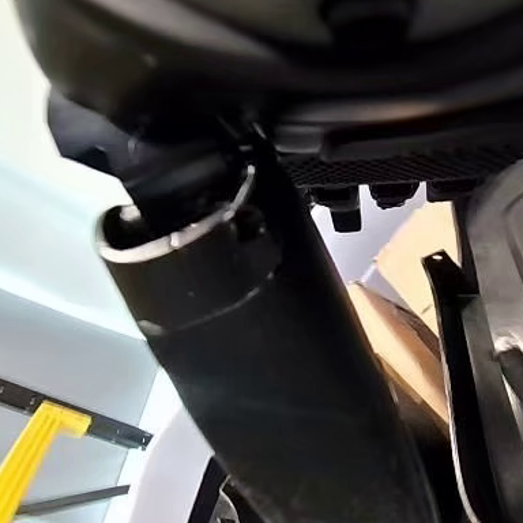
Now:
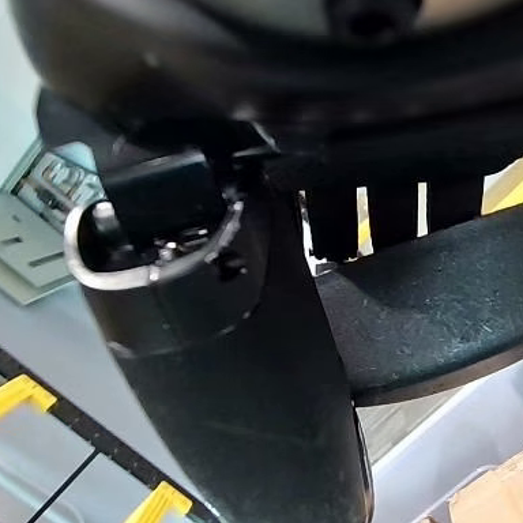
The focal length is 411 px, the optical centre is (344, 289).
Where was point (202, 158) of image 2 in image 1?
on the gripper
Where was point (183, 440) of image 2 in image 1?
on the gripper
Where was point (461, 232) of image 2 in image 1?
moved
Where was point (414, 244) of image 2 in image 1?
moved
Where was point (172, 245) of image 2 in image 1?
moved
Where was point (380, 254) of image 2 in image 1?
moved
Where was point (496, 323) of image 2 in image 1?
moved
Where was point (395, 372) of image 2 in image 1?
moved
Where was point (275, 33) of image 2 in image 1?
on the gripper
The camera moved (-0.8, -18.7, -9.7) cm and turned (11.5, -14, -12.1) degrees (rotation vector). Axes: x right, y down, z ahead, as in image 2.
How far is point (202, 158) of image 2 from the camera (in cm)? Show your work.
Same point in image 1: it moves with the camera, so can't triangulate
Depth ≈ 5.7 cm
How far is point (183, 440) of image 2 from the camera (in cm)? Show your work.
Same point in image 1: it moves with the camera, so can't triangulate
Depth ≈ 7.1 cm
